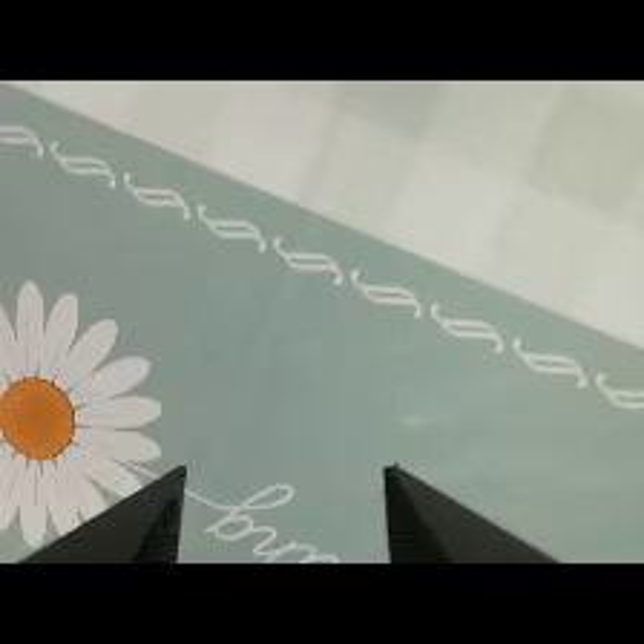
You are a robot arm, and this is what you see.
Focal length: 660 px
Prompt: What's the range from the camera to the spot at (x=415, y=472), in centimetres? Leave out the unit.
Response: 27.8

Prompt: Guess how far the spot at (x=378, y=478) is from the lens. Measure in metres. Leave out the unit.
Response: 0.282

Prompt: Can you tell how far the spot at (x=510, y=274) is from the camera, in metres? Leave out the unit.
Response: 0.257

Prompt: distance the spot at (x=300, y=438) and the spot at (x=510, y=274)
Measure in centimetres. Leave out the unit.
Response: 10.9

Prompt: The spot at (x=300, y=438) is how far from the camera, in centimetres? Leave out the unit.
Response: 28.4

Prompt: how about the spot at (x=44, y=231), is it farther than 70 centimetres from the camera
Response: No.

